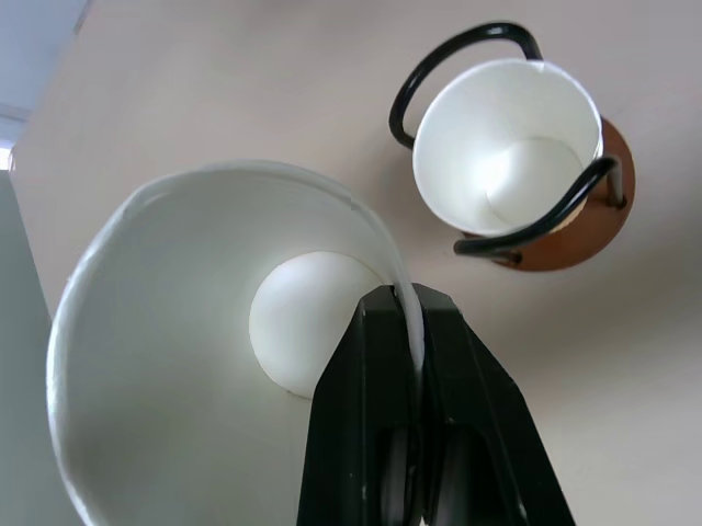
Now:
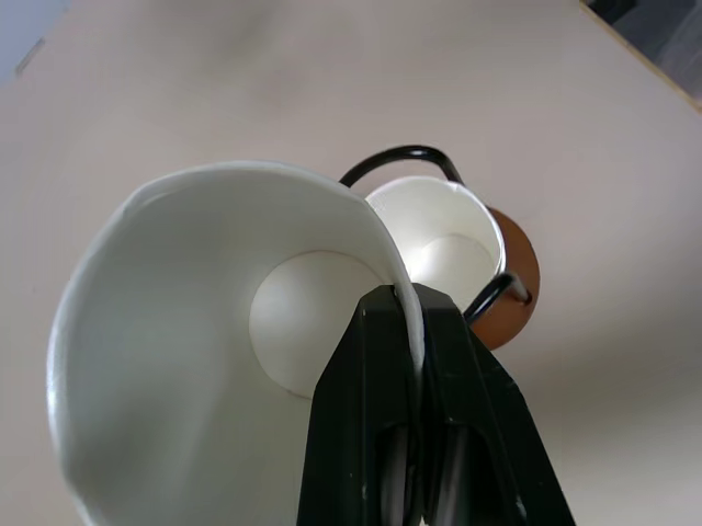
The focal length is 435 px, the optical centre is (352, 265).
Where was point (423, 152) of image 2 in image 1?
[502, 30]
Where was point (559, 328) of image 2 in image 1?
[658, 235]
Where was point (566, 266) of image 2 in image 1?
[667, 165]
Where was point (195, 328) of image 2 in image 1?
[273, 221]
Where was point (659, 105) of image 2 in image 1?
out of view
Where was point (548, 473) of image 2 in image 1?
on the gripper
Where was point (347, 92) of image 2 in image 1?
out of view
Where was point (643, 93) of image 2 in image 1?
out of view
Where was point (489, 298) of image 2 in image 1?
[589, 185]
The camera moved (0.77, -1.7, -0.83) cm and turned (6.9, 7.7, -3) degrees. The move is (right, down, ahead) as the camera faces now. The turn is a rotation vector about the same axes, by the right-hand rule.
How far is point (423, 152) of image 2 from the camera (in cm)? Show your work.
Same point in image 1: (502, 30)
Lens distortion: small
Corrected for the turn = (502, 30) rotated by (-6.9, -7.7, 3) degrees = (443, 107)
Disparity in y = 107 - 152 = -45 px
Pixels from centre = 107 - 265 = -158 px
Depth = (focal length · move down - pixels from centre · move ahead) / disparity = (435 · (-1.7) - (-158) · (-0.83)) / (-45) = (-739.5 - 131.14) / (-45) = -870.64 / (-45) = 19.3 cm
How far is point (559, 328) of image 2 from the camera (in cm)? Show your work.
Same point in image 1: (658, 235)
Lens distortion: small
Corrected for the turn = (658, 235) rotated by (-6.9, -7.7, 3) degrees = (578, 301)
Disparity in y = 301 - 328 = -27 px
Pixels from centre = 301 - 265 = 36 px
Depth = (focal length · move down - pixels from centre · move ahead) / disparity = (435 · (-1.7) - 36 · (-0.83)) / (-27) = (-739.5 - (-29.88)) / (-27) = -709.62 / (-27) = 26.3 cm
